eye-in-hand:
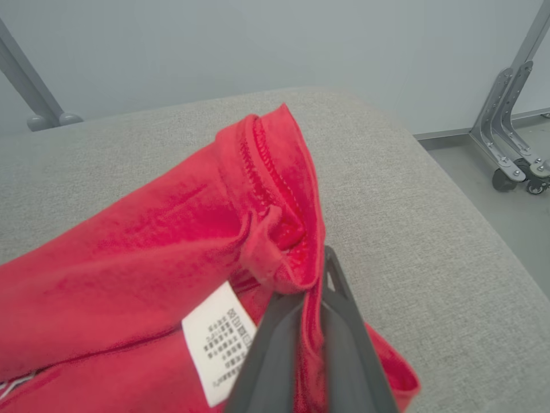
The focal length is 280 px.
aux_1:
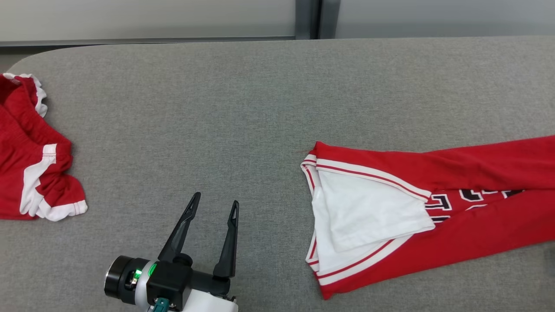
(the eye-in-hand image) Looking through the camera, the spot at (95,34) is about 20.9 inches away.
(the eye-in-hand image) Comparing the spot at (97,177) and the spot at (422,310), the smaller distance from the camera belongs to the spot at (422,310).
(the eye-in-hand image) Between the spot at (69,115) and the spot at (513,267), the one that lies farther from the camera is the spot at (69,115).
